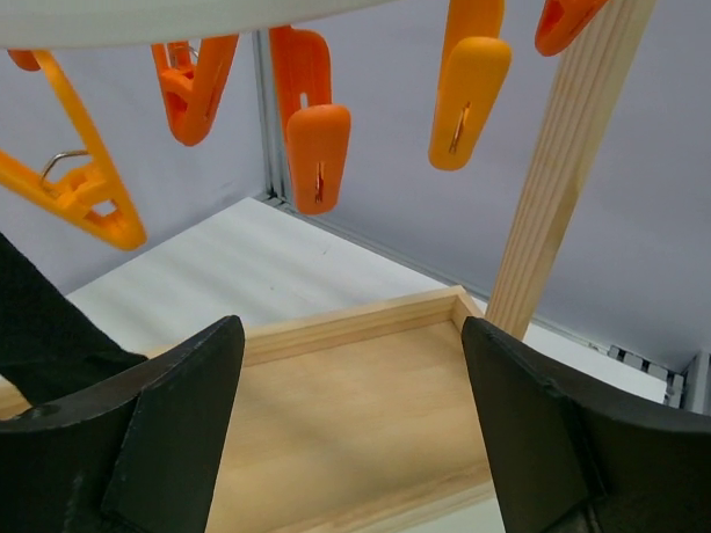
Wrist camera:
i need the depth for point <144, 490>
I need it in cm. 8.1 cm
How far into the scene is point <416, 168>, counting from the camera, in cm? 68.8 cm
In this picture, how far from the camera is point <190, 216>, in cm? 75.4 cm
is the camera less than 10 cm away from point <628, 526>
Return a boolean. True
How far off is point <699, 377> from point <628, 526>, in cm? 61.2 cm
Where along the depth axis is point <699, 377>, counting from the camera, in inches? 21.1 in
